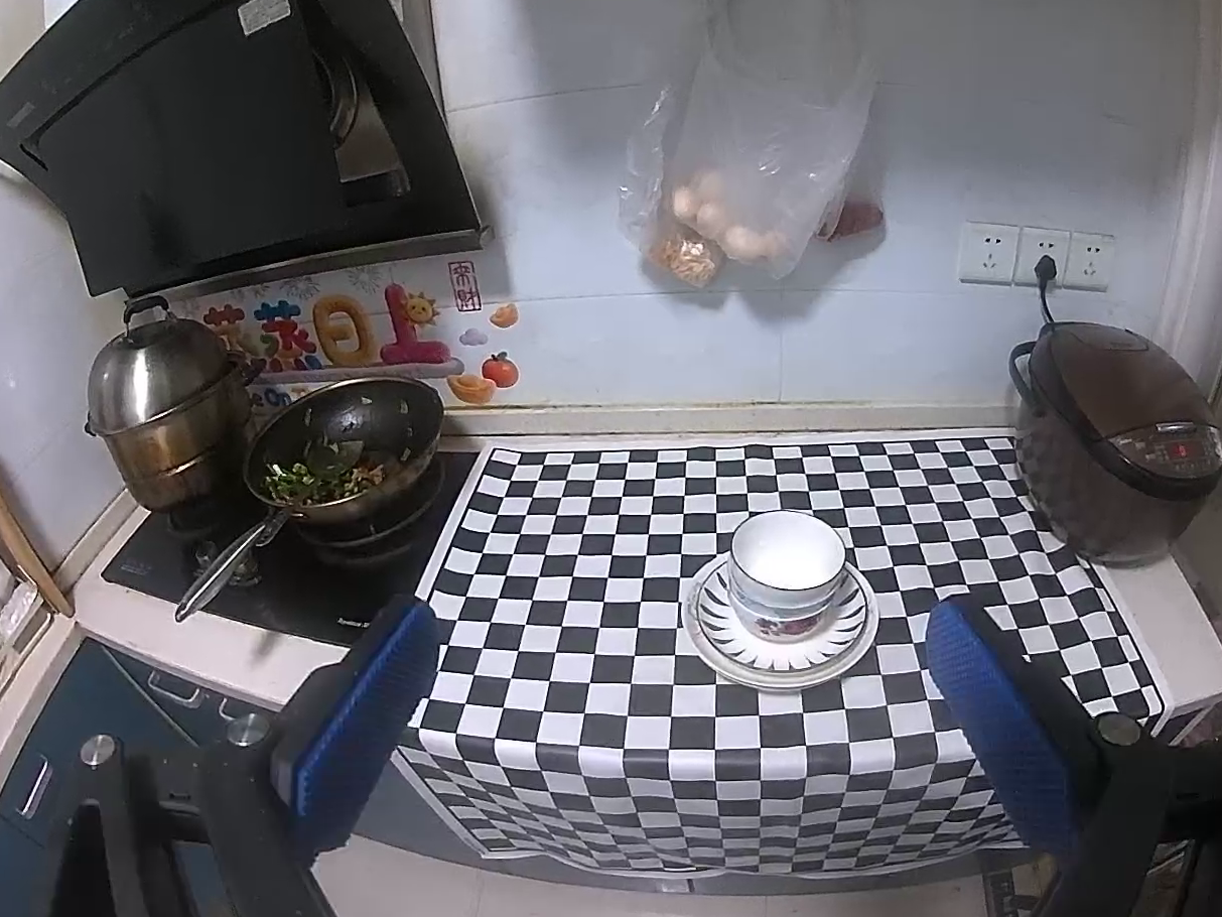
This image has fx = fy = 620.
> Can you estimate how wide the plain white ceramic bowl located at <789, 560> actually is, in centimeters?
12 centimeters
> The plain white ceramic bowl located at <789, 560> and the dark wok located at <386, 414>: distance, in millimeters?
728 millimeters
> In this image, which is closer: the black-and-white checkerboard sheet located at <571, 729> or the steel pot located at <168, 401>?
The black-and-white checkerboard sheet
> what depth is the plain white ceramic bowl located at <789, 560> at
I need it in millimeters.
625 millimeters
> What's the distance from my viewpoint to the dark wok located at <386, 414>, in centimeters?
98 centimeters
